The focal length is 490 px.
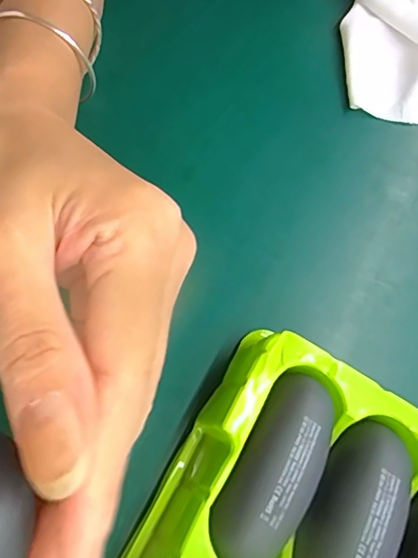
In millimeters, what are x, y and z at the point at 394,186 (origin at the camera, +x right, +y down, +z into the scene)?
(96, -52, 272)

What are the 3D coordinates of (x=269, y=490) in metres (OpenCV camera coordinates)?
(0.017, 0.066, 0.183)

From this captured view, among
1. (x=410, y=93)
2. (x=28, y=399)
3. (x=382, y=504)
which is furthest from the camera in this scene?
(x=410, y=93)

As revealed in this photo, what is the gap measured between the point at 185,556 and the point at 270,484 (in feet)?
0.116

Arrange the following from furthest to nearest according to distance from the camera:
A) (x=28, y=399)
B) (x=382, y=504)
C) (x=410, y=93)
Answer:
(x=410, y=93) → (x=382, y=504) → (x=28, y=399)

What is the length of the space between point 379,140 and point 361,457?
16.8 centimetres

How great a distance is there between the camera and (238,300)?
9.69 inches

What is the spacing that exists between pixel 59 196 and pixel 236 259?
136mm

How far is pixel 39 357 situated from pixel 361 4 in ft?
1.013

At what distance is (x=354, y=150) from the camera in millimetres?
281

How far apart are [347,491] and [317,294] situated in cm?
8.4

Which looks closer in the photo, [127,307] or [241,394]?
[127,307]

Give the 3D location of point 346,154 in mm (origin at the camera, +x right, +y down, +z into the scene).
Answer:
(75, -72, 280)

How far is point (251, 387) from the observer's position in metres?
0.197

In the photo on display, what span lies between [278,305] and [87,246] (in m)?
0.134

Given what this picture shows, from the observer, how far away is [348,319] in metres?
0.248

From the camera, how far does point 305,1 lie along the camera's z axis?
320mm

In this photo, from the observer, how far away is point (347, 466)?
198 mm

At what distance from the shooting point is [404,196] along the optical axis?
0.271 meters

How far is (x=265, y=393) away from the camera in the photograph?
0.199 meters

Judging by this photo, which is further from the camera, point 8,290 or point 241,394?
point 241,394

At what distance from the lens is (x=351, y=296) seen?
24.9 cm
